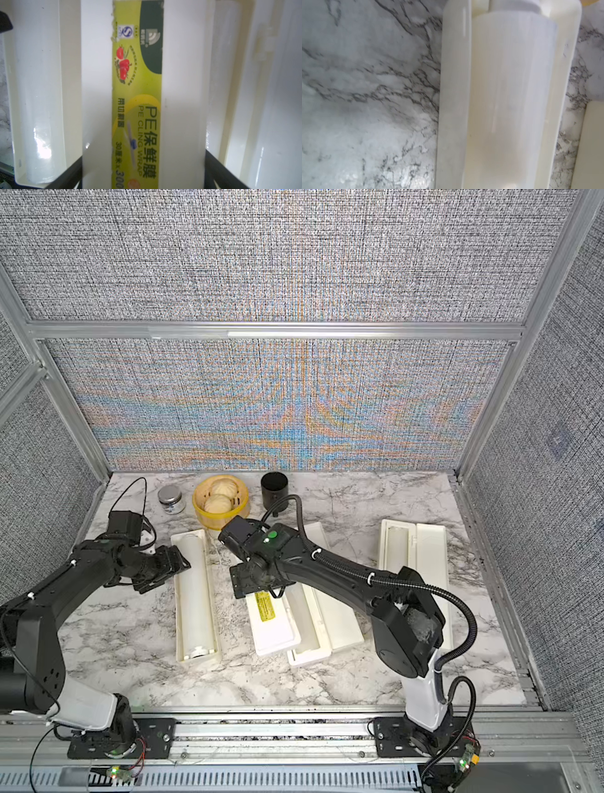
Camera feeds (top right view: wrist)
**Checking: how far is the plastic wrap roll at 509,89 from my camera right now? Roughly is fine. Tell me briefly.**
The distance between the lens and the plastic wrap roll at 509,89 is 4 inches.

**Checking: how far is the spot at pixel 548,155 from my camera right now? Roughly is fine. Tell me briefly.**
The distance between the lens and the spot at pixel 548,155 is 5 inches.

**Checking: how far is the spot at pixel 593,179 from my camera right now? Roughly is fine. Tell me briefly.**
The distance between the lens and the spot at pixel 593,179 is 7 inches.

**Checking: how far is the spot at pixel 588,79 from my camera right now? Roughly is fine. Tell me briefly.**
The distance between the lens and the spot at pixel 588,79 is 8 inches.

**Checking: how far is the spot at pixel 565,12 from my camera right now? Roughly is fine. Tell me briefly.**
The distance between the lens and the spot at pixel 565,12 is 5 inches.

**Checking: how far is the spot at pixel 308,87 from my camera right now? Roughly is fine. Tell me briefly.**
The distance between the lens and the spot at pixel 308,87 is 5 inches.

